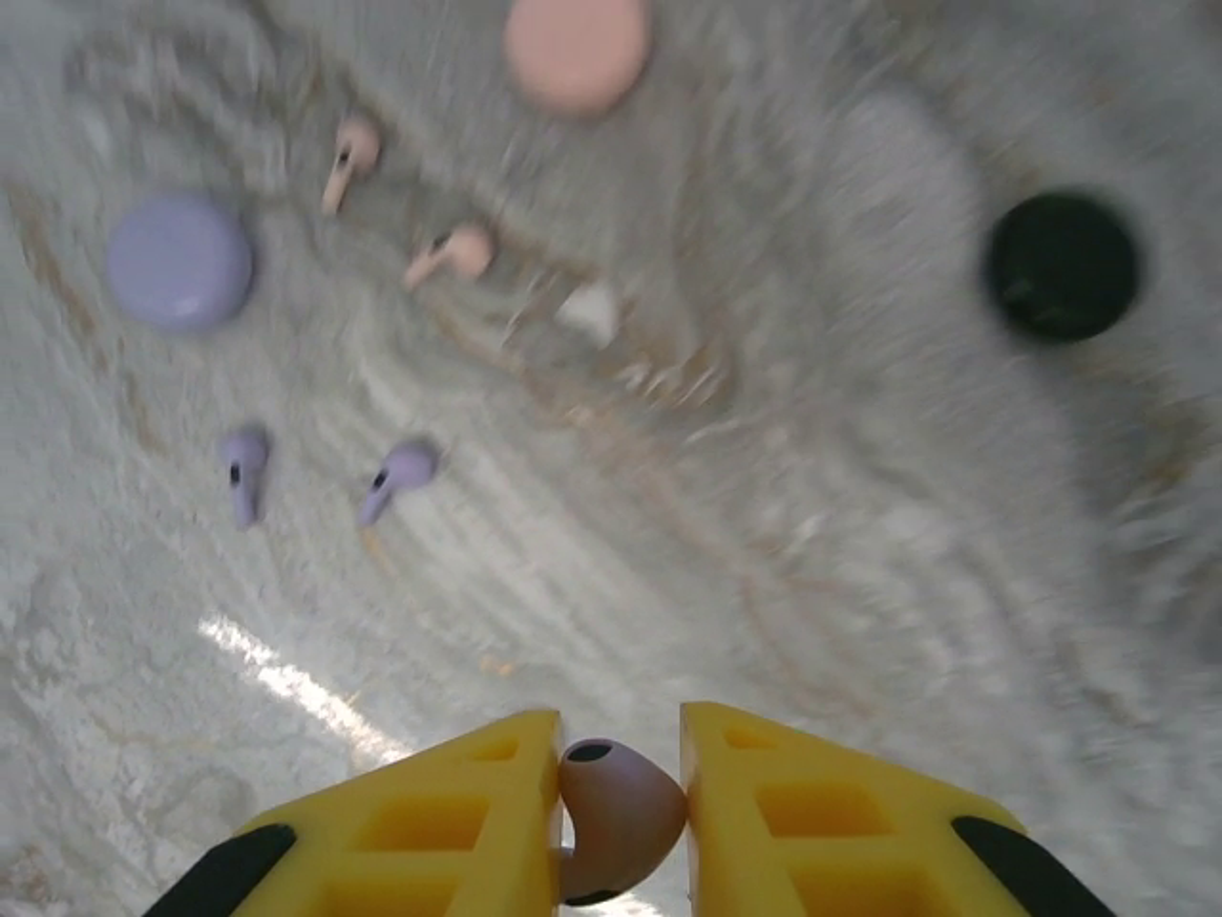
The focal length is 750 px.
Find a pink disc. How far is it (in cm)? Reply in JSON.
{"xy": [577, 48], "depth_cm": 24.9}
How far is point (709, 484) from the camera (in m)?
0.254
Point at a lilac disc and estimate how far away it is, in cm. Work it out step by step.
Position in the image: (178, 262)
Opposite edges: (105, 262), (252, 262)
Apparent span = 252 - 105 = 147 px
Actual span ≈ 4.9 cm
Depth = focal length · actual span / apparent span = 750 · 4.9 / 147 = 25.0 cm
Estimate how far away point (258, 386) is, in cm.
26.7
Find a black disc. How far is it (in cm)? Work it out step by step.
Position in the image: (1062, 264)
Opposite edges: (1062, 191), (1062, 342)
Apparent span = 342 - 191 = 151 px
Actual span ≈ 4.8 cm
Depth = focal length · actual span / apparent span = 750 · 4.8 / 151 = 23.8 cm
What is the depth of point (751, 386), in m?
0.256
